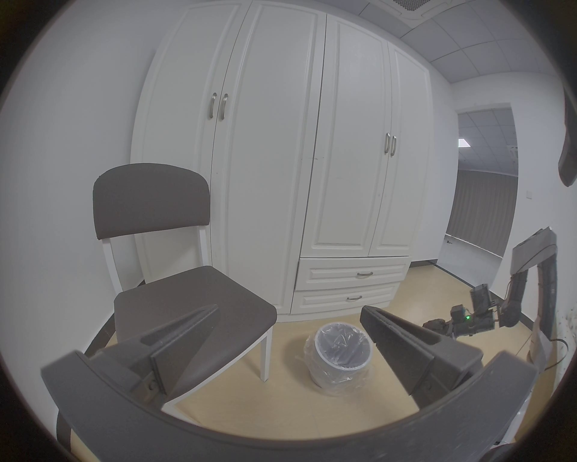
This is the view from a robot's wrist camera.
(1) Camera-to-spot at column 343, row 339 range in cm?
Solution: 55.5 centimetres
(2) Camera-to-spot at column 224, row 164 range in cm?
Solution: 54.5 centimetres
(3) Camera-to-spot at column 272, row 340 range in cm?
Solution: 72.1 centimetres
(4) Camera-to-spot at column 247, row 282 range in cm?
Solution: 71.7 centimetres
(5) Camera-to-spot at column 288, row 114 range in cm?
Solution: 52.8 centimetres
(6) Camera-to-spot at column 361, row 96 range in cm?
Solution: 53.9 centimetres
